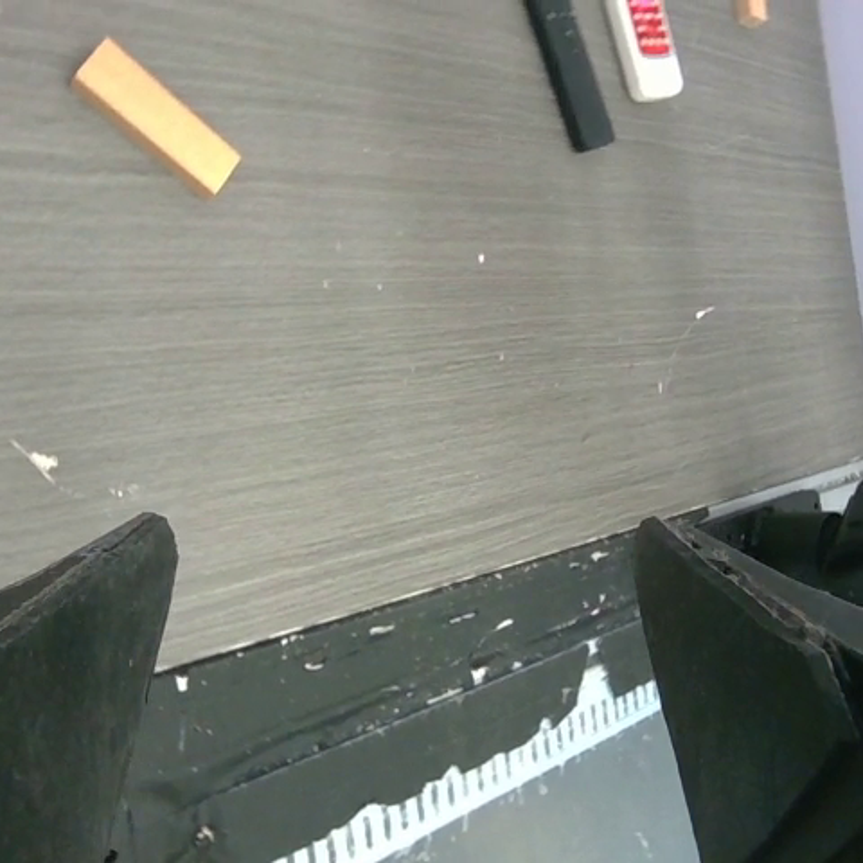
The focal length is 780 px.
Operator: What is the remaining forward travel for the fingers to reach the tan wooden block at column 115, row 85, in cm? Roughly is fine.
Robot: Approximately 26 centimetres.
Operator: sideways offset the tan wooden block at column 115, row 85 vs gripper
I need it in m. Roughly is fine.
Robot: 0.14 metres to the left or so.
